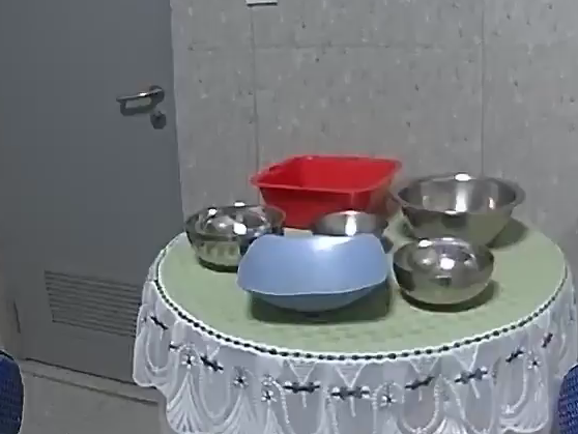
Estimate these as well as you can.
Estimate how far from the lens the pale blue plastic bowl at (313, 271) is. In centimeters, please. 73.9
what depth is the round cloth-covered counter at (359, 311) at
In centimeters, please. 73.3
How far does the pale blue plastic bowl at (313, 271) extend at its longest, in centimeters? 17.6
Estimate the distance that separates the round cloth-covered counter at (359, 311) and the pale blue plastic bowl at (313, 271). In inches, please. 2.8
